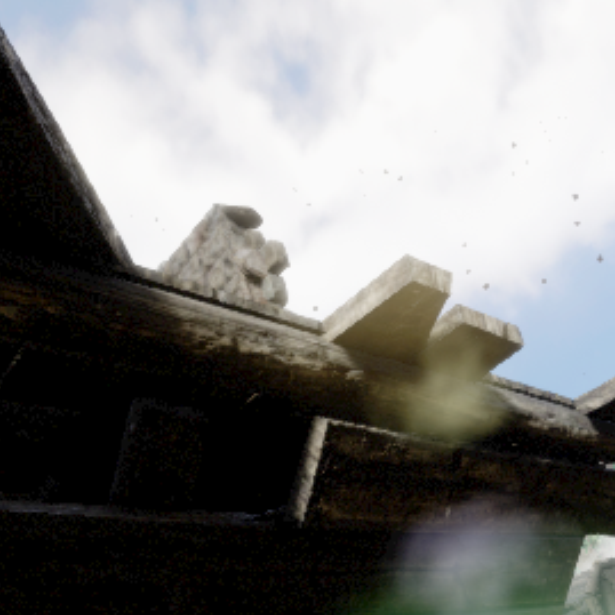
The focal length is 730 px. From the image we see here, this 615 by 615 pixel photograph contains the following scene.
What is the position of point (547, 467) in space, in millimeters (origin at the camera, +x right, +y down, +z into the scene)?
(1402, 921, 4052)

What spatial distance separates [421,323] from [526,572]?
2.04 meters

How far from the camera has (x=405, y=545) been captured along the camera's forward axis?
3574mm

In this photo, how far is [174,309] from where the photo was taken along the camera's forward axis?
2811 mm

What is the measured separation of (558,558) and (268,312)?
2.68 m

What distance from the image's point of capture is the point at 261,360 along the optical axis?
297 cm

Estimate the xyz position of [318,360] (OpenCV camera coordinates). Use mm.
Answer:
(60, 229, 3122)

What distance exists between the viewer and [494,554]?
401cm

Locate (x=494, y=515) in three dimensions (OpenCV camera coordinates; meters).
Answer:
(1.03, 1.14, 3.83)

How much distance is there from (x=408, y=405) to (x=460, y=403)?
35 cm

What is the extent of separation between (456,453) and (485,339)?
60 centimetres

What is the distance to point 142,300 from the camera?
2750 mm

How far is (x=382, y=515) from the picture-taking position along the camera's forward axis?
10.8 ft

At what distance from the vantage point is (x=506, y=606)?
4135 millimetres

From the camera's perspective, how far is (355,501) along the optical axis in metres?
3.18

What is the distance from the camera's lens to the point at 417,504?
3.42m
